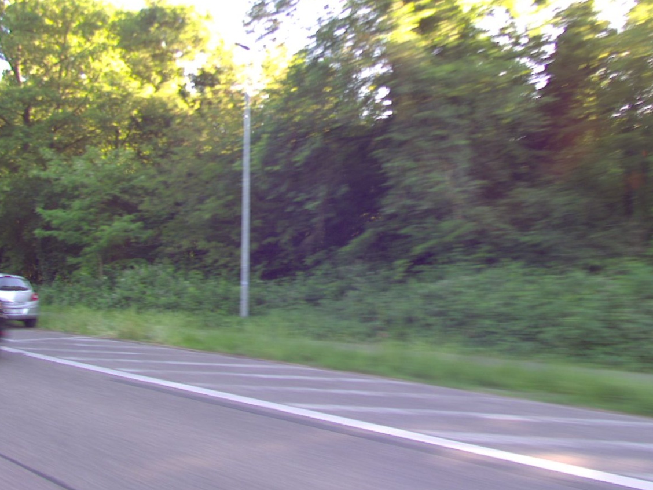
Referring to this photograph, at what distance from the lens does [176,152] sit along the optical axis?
2474 cm

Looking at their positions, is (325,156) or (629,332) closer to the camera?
(629,332)

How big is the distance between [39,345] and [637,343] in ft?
35.5

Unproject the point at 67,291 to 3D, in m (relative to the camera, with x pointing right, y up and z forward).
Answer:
(-12.74, -2.19, 27.92)

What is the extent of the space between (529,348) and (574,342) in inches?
34.5

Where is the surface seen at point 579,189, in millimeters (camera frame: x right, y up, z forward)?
(8164, 1742, 19048)

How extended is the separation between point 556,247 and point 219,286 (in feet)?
36.2

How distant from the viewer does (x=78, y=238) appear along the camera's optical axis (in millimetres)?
24224

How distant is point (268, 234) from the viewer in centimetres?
2455

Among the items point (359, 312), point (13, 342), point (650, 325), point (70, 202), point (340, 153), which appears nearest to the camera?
point (13, 342)

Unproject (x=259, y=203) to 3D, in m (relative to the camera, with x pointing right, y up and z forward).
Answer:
(-3.20, 1.91, 27.39)

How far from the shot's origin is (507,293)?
48.2 ft

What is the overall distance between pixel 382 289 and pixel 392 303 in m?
1.62

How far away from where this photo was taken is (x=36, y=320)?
8694 mm

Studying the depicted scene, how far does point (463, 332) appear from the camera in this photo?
1338cm

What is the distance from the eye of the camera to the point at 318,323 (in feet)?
50.7

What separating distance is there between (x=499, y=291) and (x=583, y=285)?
1.88 m

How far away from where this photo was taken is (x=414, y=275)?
19.0 meters

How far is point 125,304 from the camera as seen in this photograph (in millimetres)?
21586

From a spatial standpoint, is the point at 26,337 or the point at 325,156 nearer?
the point at 26,337

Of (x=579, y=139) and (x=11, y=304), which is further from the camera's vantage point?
(x=579, y=139)

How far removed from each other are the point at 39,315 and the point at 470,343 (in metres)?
8.71

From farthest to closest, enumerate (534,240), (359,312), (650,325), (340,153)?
(340,153), (534,240), (359,312), (650,325)
